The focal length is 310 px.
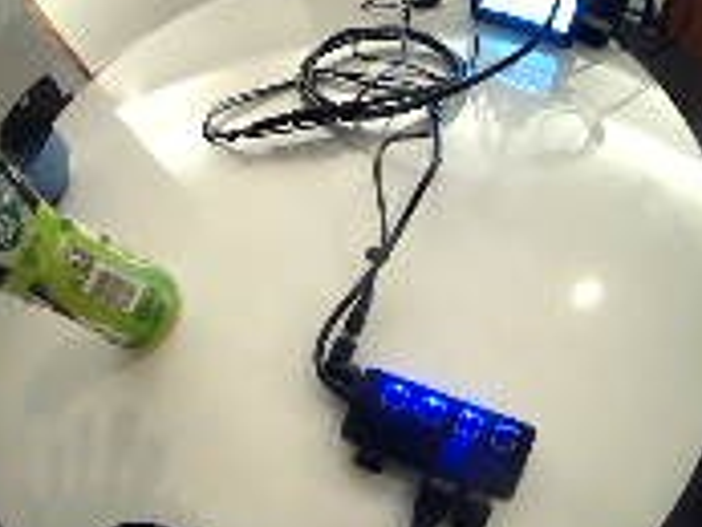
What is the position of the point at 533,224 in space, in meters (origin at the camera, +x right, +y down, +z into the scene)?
(0.124, -0.031, 0.193)

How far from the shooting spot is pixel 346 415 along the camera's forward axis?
136mm

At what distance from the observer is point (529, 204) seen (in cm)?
20.1

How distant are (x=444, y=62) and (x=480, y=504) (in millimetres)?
372

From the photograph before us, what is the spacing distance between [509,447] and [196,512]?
18.0cm

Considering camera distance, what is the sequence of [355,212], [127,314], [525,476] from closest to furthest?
[525,476], [127,314], [355,212]

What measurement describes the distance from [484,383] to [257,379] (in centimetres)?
13.0

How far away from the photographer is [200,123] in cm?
30.2

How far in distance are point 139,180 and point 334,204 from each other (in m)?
0.215

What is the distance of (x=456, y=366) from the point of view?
155 millimetres

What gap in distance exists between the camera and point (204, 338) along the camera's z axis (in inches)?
7.25

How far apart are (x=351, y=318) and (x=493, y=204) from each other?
0.422ft

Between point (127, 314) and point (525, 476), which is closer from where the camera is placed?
point (525, 476)

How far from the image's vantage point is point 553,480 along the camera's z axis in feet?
0.377

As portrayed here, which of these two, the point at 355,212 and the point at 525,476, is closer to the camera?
the point at 525,476

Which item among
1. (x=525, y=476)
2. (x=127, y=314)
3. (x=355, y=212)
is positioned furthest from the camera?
(x=355, y=212)

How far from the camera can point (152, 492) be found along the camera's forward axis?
0.136 meters

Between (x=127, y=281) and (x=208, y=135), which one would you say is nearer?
(x=127, y=281)

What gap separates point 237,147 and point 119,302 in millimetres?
175

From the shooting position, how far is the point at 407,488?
0.415 feet

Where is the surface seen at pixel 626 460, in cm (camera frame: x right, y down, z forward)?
(16.2, 10.3, 11.0)

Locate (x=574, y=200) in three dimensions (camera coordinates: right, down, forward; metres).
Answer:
(0.165, -0.055, 0.199)

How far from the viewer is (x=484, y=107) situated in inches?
9.93
